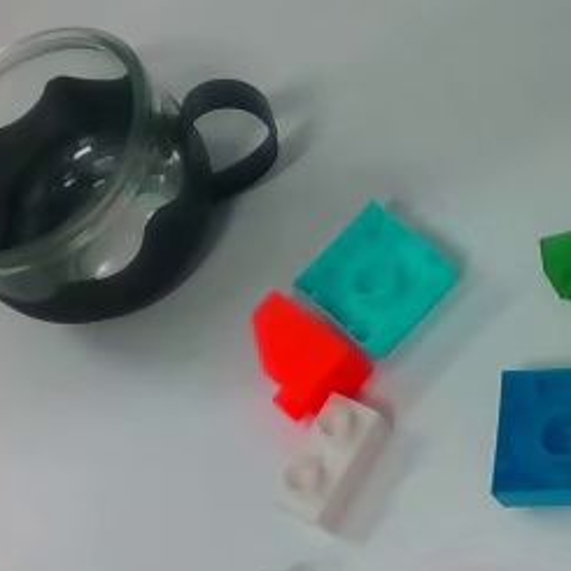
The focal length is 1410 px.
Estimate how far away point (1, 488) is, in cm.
39.6
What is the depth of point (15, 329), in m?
0.420
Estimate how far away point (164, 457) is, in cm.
38.0
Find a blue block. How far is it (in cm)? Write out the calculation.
Position in the image: (562, 432)
Edges: (566, 367), (566, 506)
Size in the image = 506 − 367 = 139 px
Physical size ≈ 3.4 cm
Depth = focal length × physical size ÷ size in the image = 1410 × 3.4 ÷ 139 = 34.5 cm
